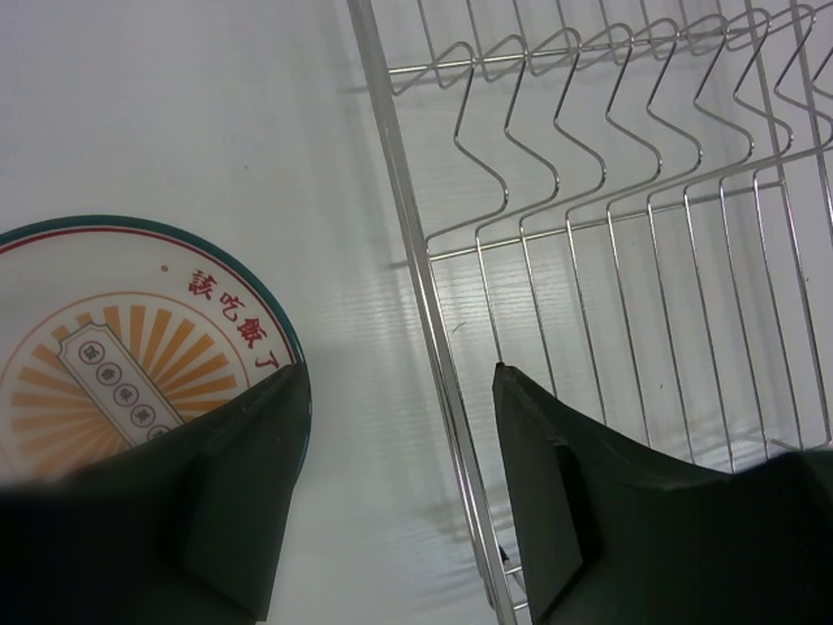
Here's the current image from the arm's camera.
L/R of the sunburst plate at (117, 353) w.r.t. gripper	Left
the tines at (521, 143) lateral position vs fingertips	Right by 7.3cm
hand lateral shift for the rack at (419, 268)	Right by 0.7cm
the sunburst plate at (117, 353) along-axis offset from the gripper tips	7.5cm
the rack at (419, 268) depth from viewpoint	30.8cm
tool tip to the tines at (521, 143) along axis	21.3cm
